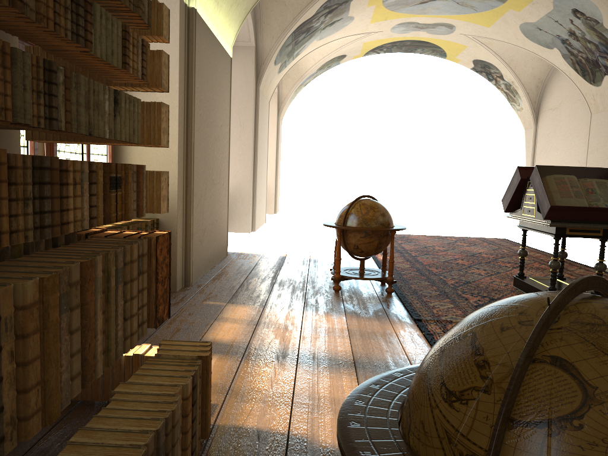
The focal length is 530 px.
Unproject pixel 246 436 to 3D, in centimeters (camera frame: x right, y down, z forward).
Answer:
(-37, 128, 340)

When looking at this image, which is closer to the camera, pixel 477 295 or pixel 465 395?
pixel 465 395

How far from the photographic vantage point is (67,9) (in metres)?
2.03

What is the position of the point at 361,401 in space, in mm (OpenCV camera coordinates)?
(182, 512, 1652)

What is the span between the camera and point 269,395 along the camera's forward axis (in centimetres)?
405

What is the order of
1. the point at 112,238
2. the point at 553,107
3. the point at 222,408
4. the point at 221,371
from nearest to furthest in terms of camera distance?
1. the point at 112,238
2. the point at 222,408
3. the point at 221,371
4. the point at 553,107

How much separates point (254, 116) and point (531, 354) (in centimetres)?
1458

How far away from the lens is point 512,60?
69.1 feet

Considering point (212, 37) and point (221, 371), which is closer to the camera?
point (221, 371)

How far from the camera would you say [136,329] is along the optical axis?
116 inches

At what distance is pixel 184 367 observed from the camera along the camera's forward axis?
119 inches

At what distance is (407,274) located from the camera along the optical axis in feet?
30.9

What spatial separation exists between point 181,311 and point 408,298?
123 inches

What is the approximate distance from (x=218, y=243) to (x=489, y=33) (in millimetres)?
14599

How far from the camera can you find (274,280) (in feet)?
27.9

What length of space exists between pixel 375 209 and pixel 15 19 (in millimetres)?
6317

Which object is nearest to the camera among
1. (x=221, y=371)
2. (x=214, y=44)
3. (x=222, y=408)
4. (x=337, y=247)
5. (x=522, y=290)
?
(x=222, y=408)

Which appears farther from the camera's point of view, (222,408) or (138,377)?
(222,408)

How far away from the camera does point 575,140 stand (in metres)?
19.2

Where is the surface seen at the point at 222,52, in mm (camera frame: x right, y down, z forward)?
(-1482, -3376, 9555)

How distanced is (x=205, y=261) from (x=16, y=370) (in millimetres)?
7002

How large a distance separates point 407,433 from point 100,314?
163 cm

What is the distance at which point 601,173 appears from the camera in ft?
24.1
